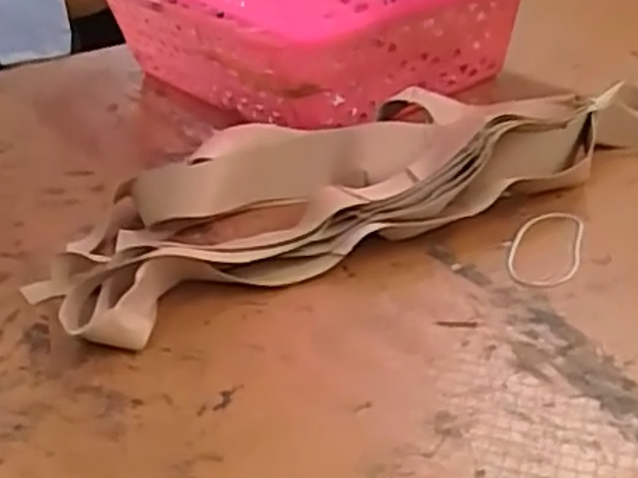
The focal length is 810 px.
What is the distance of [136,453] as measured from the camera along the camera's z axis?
444 mm

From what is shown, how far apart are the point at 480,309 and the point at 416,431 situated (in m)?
0.11

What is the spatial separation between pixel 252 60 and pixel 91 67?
0.36 m

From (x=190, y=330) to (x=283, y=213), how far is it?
0.517ft

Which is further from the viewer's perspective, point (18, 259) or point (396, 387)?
point (18, 259)

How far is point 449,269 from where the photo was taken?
558 millimetres

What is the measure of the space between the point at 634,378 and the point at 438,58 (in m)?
0.39

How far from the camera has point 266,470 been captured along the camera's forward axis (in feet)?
1.39

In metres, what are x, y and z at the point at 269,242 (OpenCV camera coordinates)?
(-0.036, 0.003, 0.588)

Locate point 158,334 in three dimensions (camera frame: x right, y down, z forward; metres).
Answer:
(-0.103, 0.062, 0.526)

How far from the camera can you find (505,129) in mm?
585

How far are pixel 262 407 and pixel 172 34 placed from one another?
1.471 ft

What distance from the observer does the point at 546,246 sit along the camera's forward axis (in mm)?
563

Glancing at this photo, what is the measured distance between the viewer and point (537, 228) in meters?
0.58

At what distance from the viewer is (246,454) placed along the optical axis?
0.43 meters

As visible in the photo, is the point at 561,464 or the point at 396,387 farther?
the point at 396,387

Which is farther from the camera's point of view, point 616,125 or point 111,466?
point 616,125

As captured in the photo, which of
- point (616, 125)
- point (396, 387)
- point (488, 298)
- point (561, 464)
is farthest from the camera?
point (616, 125)

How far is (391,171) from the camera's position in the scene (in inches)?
24.94

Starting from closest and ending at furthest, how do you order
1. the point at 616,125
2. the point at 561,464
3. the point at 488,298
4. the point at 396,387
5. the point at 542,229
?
the point at 561,464 → the point at 396,387 → the point at 488,298 → the point at 542,229 → the point at 616,125

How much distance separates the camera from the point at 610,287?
515mm

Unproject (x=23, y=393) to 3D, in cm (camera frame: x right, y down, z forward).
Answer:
(-17.8, 9.3, 49.4)

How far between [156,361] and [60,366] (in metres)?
0.06
